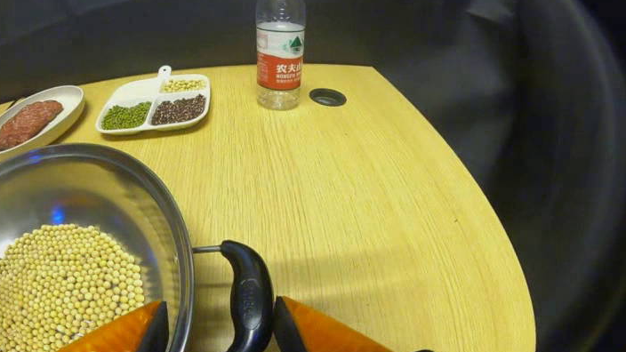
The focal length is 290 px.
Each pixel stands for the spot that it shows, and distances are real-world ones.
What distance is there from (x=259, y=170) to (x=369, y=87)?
0.29 metres

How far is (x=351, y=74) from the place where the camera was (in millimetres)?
503

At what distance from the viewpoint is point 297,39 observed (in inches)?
12.31

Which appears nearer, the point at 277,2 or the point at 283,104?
the point at 277,2

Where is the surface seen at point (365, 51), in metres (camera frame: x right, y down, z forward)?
(0.121, -0.268, 0.507)

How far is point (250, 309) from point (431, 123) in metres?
0.67

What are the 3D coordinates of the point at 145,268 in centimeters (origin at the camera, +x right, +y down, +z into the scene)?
(-11.5, 7.6, 16.8)

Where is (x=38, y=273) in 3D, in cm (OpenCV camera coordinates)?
(-21.4, 9.3, 13.9)

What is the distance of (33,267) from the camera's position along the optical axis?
0.460 ft

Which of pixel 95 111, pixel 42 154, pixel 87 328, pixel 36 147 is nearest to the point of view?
pixel 87 328

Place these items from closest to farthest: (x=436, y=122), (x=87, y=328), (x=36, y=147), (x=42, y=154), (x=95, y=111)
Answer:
(x=87, y=328)
(x=42, y=154)
(x=36, y=147)
(x=95, y=111)
(x=436, y=122)

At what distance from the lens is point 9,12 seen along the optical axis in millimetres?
211

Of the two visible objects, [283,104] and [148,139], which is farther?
[283,104]

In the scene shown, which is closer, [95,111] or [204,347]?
[204,347]

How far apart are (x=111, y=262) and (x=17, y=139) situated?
0.31 m

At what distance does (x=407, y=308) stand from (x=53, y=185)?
0.32 m

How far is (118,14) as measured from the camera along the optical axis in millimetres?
333

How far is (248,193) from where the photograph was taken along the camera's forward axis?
10.27 inches

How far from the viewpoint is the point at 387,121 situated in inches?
15.45

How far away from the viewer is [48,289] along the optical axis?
0.436 ft

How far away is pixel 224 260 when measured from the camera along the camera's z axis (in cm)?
20.4

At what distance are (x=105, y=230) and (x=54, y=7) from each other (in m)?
0.49

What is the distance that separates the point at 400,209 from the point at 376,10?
41.2 cm
